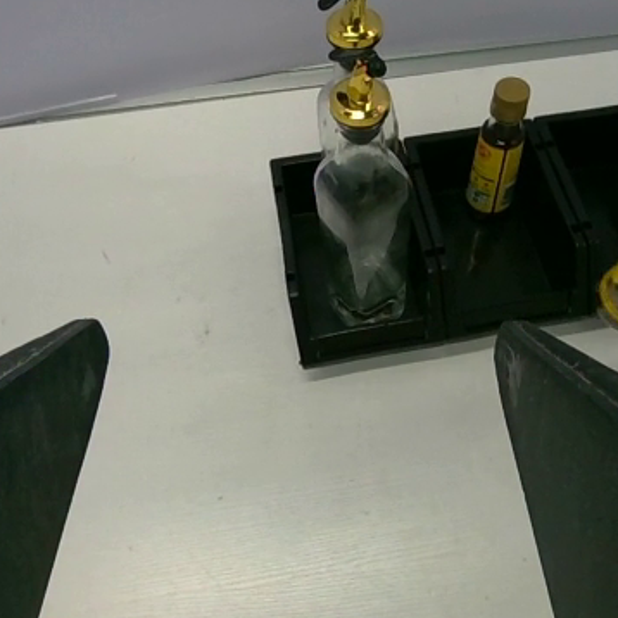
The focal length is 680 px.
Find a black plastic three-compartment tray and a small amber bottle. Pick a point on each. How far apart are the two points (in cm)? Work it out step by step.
Black plastic three-compartment tray: at (606, 173), depth ≈ 66.9 cm
Small amber bottle: at (492, 182), depth ≈ 59.8 cm
Gap across the image ≈ 13.2 cm
Depth gap = 66.9 - 59.8 = 7.1 cm
Straight-line distance = √(gap across the image² + depth gap²) = √(13.2² + 7.1²) = 15.0 cm
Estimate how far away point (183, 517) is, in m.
0.517
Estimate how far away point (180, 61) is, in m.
0.758
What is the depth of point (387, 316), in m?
0.558
